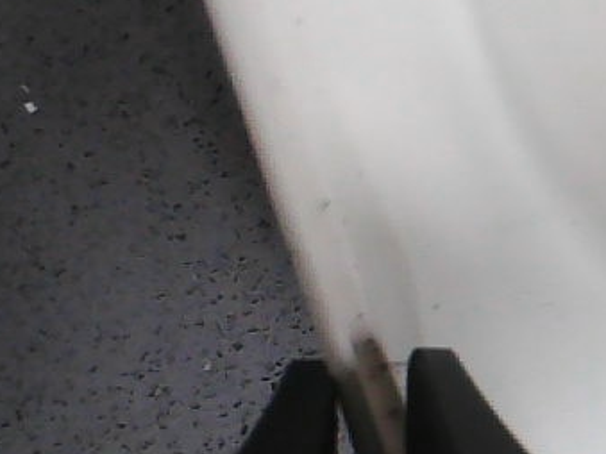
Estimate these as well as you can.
Prompt: Give me the range from the camera to the spot at pixel (33,120).
Response: approx. 0.253 m

Prompt: How far back is the spot at pixel (190,342) relative to the spot at pixel (361,392), as seen by the camera?
Response: approx. 0.125 m

Prompt: Is the spot at pixel (374,77) farther from the camera than the spot at pixel (42,311), or is it the other way around?
Response: the spot at pixel (42,311)

